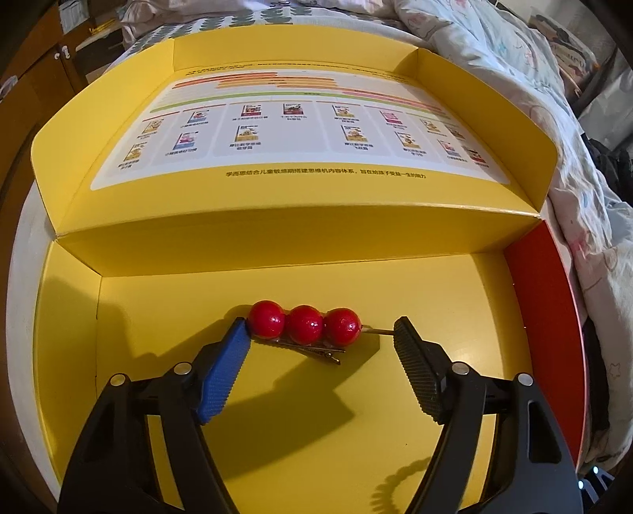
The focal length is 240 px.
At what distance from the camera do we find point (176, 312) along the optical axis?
120 mm

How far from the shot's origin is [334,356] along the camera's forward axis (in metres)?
0.120

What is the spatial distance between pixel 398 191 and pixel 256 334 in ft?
0.314

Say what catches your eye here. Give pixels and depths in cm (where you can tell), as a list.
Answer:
- red side wall [534, 285]
- yellow box [435, 293]: 14.2 cm

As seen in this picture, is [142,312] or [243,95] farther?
[243,95]

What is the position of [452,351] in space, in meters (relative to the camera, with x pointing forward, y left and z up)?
(0.126, -0.082, -0.058)

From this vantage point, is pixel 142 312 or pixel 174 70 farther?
pixel 174 70

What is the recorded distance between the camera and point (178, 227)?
9.5 cm

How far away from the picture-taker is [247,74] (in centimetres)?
17.8

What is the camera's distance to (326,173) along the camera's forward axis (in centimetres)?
10.7

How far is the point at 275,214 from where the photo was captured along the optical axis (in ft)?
0.322

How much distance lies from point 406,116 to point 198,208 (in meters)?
0.160

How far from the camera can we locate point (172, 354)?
0.109 metres

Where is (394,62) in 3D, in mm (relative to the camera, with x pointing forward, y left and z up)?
(230, -99, 253)

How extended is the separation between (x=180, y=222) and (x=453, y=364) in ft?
0.396

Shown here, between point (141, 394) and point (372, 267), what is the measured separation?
0.439ft

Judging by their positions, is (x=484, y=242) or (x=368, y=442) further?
(x=484, y=242)

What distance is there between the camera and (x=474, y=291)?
0.146 metres
